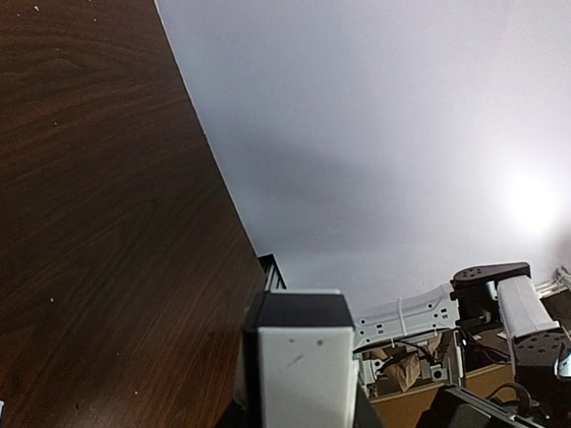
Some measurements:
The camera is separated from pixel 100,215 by 0.304 m.
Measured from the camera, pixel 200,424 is 0.338 m away.
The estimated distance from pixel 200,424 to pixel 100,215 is 0.259 m.
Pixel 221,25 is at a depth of 0.600 m.
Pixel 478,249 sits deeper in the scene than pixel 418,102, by 0.094 m.
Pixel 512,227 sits 0.678 m from the camera.
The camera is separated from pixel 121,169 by 0.357 m.
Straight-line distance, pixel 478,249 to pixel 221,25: 0.744 m.
